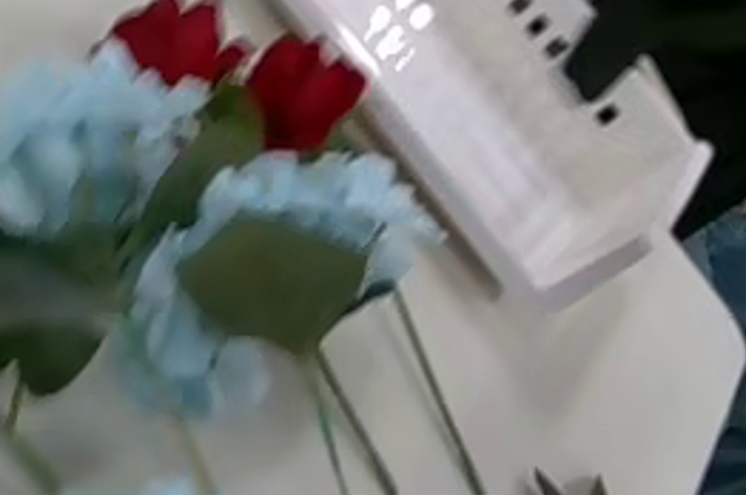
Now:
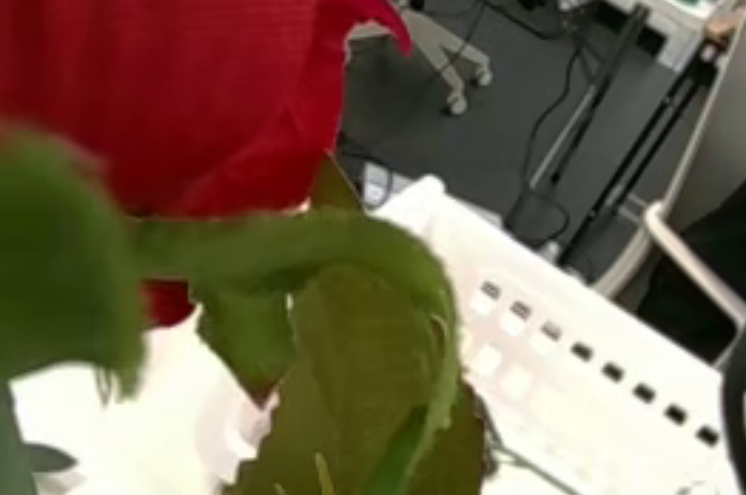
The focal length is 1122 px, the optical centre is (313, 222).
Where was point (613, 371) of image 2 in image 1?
[535, 24]
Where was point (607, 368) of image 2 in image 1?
[539, 22]
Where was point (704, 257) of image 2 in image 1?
hidden
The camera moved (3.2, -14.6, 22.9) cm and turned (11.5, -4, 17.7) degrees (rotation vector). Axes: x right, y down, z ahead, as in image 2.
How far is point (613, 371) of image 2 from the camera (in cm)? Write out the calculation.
Match in image 1: (535, 24)
Lens distortion: small
Corrected for the turn = (535, 24) rotated by (-11.5, 4, -17.7) degrees = (575, 177)
Parallax in y = 177 - 371 = -194 px
Pixels from centre = 177 - 222 = -45 px
Depth = (focal length * move down - pixels from centre * move ahead) / parallax = (1122 * (-14.6) - (-45) * 22.9) / (-194) = (-16381.2 - (-1030.5)) / (-194) = -15350.7 / (-194) = 79.1 cm
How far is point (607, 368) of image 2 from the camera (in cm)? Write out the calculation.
Match in image 1: (539, 22)
Lens distortion: small
Corrected for the turn = (539, 22) rotated by (-11.5, 4, -17.7) degrees = (578, 174)
Parallax in y = 174 - 368 = -194 px
Pixels from centre = 174 - 222 = -48 px
Depth = (focal length * move down - pixels from centre * move ahead) / parallax = (1122 * (-14.6) - (-48) * 22.9) / (-194) = (-16381.2 - (-1099.2)) / (-194) = -15282 / (-194) = 78.8 cm
